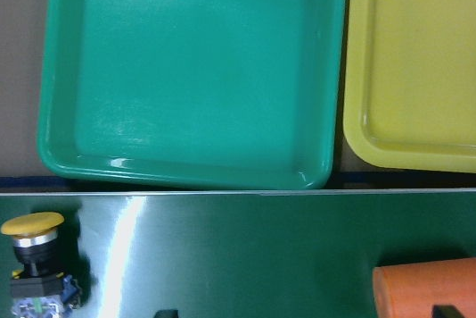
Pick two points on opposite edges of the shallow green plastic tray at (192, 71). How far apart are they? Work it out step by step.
Actual size ≈ 24.8 cm
Edge pixels: (44, 66), (338, 71)
Apparent size = sqrt((338 - 44)^2 + (71 - 66)^2) = 294 px
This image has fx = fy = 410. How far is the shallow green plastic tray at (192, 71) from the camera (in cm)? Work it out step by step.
Distance = focal length * actual size / apparent size = 410 * 24.8 / 294 = 34.6 cm
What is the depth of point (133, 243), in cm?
30.6
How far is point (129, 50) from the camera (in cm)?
37.2
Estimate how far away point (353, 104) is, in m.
0.342
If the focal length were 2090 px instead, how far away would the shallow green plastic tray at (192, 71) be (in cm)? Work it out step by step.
Distance = focal length * actual size / apparent size = 2090 * 24.8 / 294 = 176.3 cm
